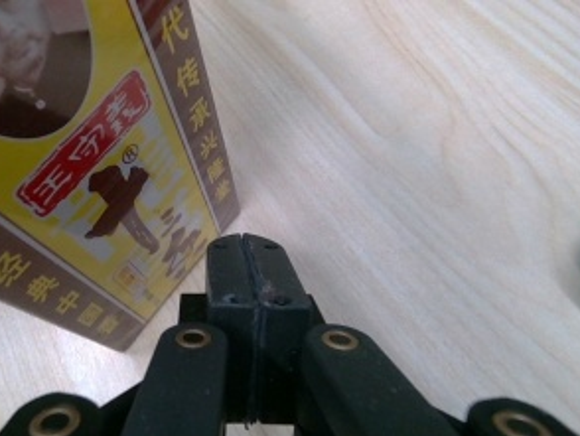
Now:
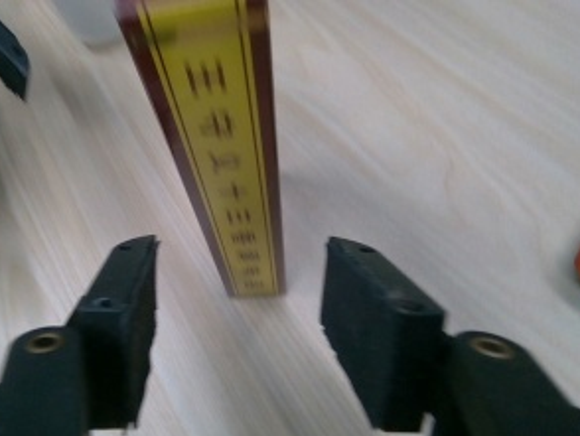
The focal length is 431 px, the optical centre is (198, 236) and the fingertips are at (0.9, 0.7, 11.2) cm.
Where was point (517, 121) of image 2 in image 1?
[540, 68]
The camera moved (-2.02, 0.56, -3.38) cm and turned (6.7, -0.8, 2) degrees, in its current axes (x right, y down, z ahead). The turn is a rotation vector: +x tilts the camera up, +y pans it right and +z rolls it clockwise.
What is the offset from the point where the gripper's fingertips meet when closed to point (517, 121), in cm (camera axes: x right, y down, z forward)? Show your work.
Same point in image 1: (540, 68)
Lens distortion: small, but the parallax is too slight for a reliable depth
Depth ~ 17.9 cm
Right of the camera ~ 13.4 cm
Down from the camera ~ -4.9 cm
Offset = (right, down, depth) - fingertips = (13.4, -4.9, 17.9) - (0.9, 0.7, 11.2) = (12.5, -5.6, 6.7) cm
If I closed now, would that point be between the fingertips? no
